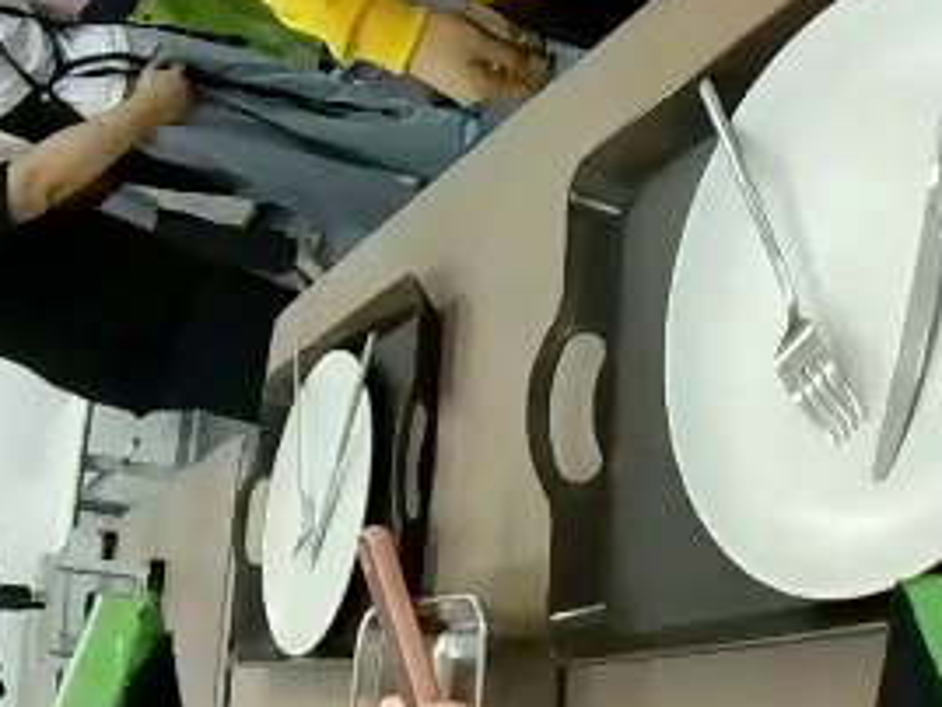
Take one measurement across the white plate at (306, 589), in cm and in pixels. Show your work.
True size ≈ 25.4 cm
Opposite edges: (295, 653), (338, 352)
Apparent size = √((338 − 295)² + (653 − 352)²) = 304 px
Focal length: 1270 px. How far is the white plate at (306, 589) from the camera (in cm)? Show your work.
Distance from the camera = focal length × true size ÷ apparent size = 1270 × 25.4 ÷ 304 = 106.1 cm
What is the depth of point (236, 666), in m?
1.14
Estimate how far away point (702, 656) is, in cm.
56.7
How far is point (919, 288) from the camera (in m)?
0.47
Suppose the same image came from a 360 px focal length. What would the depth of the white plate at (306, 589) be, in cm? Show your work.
Distance from the camera = focal length × true size ÷ apparent size = 360 × 25.4 ÷ 304 = 30.1 cm
